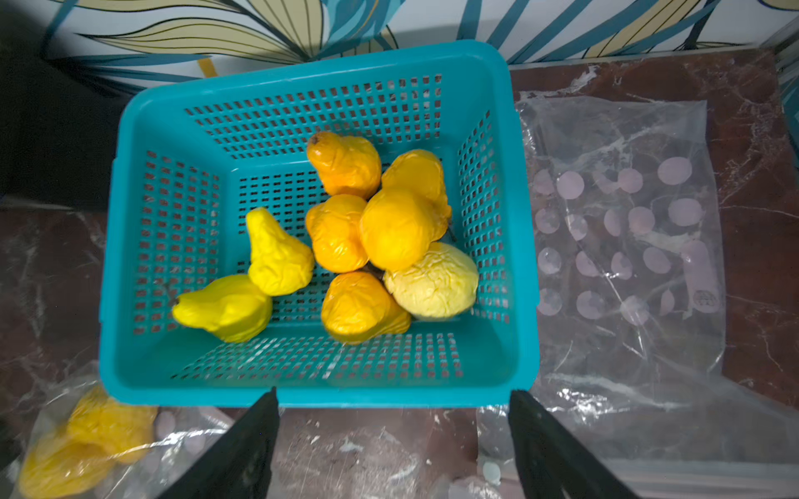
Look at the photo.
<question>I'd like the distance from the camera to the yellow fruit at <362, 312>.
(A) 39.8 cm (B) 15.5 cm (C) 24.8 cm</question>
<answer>C</answer>
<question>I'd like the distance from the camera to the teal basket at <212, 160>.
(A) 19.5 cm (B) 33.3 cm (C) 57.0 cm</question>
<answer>B</answer>
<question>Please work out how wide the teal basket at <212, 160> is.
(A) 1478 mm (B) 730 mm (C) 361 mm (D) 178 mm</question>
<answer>C</answer>
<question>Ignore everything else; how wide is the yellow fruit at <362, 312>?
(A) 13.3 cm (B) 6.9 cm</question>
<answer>B</answer>
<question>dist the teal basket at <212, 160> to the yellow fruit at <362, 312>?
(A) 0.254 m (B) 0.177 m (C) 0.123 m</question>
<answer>A</answer>
